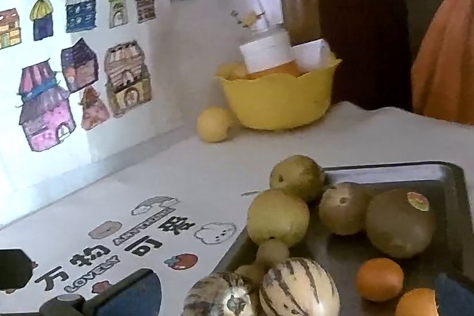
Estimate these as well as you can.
**Question:** Drawing a vertical line through the lemon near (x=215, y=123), how many of the kiwi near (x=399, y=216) and the lemon lie strictly to its right in the picture: none or one?
**Answer:** One.

**Question:** Seen from the camera, is the motion left or right when the hand shifts sideways from where the kiwi is to where the lemon is?
**Answer:** Left.

**Question:** Working up from the photo's lower edge, would the lemon be met later than the kiwi?
**Answer:** Yes.

**Question:** Rebuilding this photo as paper cutout layers, should the kiwi be placed behind the lemon?
**Answer:** No.

